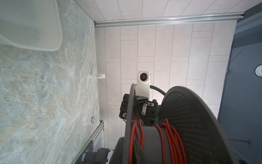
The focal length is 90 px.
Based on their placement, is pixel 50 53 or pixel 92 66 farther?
pixel 92 66

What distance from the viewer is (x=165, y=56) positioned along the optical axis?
2.411ft

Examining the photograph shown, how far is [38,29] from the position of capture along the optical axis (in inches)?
11.16

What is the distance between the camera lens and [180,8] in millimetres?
593

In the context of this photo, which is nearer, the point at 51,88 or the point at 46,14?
the point at 46,14

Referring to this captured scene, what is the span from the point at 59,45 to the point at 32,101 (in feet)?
0.572

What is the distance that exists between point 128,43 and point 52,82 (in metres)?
0.556

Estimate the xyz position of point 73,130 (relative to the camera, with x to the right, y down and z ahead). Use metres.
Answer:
(-0.280, 0.219, 0.430)

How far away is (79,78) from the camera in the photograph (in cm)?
48.3

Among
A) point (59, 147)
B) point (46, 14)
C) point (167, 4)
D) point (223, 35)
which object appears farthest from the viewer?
point (223, 35)

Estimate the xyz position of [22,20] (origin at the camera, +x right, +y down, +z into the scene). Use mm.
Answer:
(-287, -154, 247)

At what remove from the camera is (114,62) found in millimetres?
758

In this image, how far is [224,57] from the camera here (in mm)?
714

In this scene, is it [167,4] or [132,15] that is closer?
[167,4]

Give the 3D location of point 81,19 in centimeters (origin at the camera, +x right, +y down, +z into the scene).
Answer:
(-26.8, -31.3, 51.6)

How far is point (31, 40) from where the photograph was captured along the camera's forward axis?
0.266 meters

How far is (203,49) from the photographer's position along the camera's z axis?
2.347 feet

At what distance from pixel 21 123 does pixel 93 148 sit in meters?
0.507

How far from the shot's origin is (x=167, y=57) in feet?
2.413

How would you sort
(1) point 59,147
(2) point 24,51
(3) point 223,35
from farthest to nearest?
(3) point 223,35 → (1) point 59,147 → (2) point 24,51

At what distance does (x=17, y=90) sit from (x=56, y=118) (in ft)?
0.516

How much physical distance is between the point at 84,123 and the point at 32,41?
0.425 meters

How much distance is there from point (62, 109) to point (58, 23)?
29.0 centimetres
